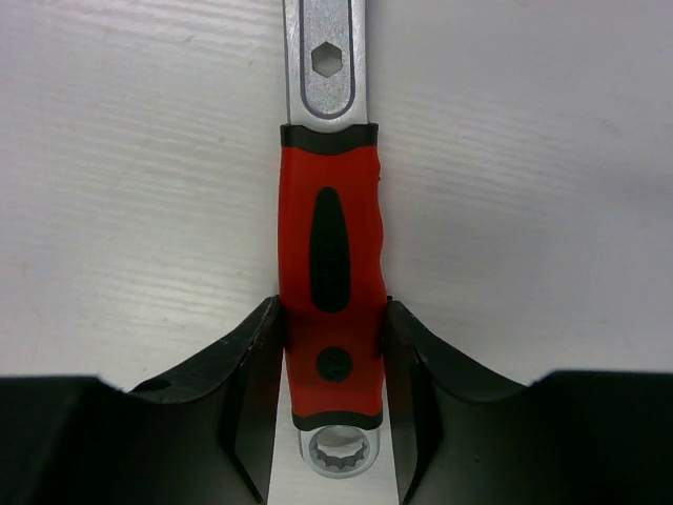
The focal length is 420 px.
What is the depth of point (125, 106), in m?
0.127
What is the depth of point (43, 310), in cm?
14.6
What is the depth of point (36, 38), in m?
0.120
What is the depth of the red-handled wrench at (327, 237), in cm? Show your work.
Physical size ≈ 3.2 cm
Edge pixels: (279, 240), (382, 235)
Size in the image = √((382 - 279)² + (240 - 235)²) = 103 px
Distance = focal length × physical size / size in the image = 420 × 3.2 / 103 = 13.0 cm
